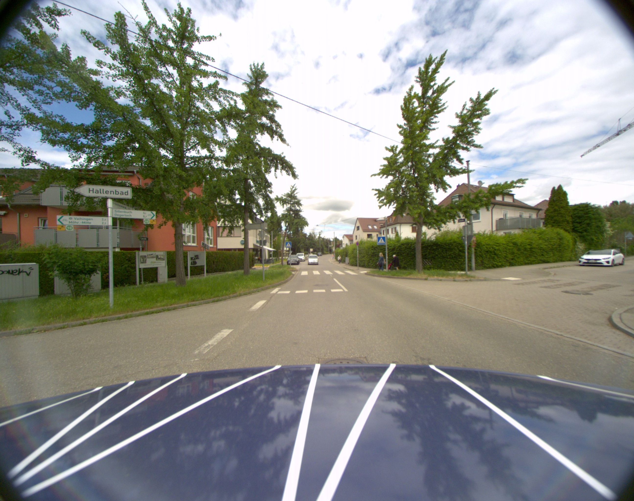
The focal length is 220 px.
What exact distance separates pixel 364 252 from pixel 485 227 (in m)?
16.7

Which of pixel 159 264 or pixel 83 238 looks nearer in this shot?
pixel 159 264

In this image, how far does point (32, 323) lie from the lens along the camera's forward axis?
5328mm

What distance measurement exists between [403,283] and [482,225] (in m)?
23.1

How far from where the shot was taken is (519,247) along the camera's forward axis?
62.2ft

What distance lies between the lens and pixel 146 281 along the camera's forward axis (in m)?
12.9

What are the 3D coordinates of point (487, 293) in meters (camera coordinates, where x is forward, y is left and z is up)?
(9.23, -7.01, -1.68)

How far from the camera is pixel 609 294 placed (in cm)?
894

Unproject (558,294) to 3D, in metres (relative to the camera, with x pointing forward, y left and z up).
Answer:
(8.79, -9.48, -1.64)

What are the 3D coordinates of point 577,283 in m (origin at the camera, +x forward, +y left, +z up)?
(11.71, -13.66, -1.59)

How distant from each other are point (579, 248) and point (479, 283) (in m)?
24.4

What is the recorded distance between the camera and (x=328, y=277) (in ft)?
51.2

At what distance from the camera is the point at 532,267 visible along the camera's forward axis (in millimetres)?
18153

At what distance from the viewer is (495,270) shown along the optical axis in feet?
54.7

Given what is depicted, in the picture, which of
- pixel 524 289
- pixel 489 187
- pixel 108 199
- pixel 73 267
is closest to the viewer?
pixel 108 199

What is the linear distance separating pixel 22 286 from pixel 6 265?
2713mm

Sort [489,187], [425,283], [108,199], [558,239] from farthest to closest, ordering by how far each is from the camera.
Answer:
[558,239]
[489,187]
[425,283]
[108,199]

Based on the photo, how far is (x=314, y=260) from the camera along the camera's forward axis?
3513cm

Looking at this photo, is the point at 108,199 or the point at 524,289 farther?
the point at 524,289

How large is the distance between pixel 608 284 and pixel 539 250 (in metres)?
10.9

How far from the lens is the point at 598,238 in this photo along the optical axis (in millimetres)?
25695

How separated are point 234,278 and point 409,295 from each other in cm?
949

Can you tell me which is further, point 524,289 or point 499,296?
point 524,289
